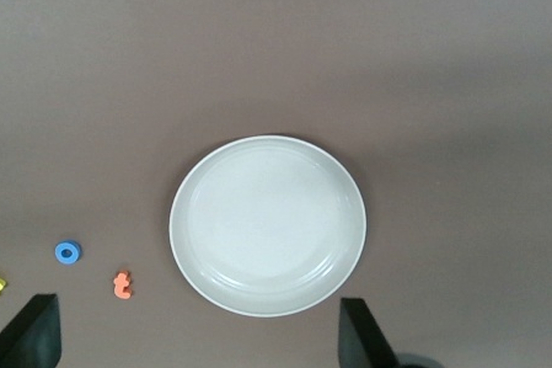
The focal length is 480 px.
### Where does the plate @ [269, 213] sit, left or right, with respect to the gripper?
Right

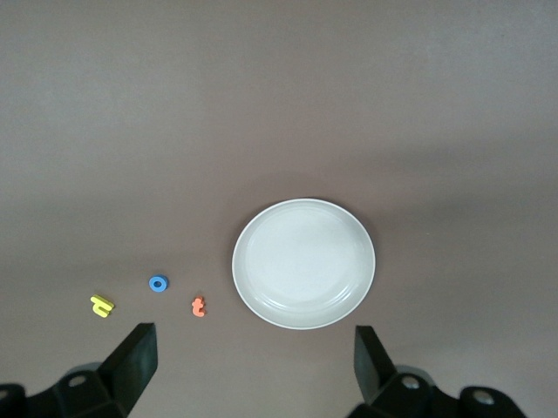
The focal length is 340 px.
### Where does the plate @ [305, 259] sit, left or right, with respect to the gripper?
Right

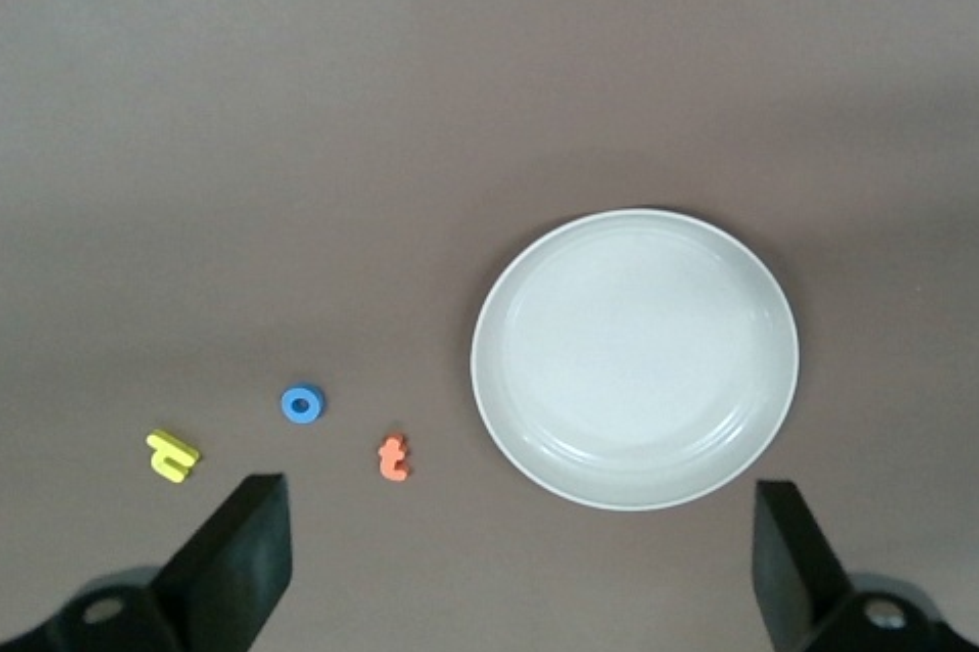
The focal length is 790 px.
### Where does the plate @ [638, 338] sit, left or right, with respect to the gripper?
Right

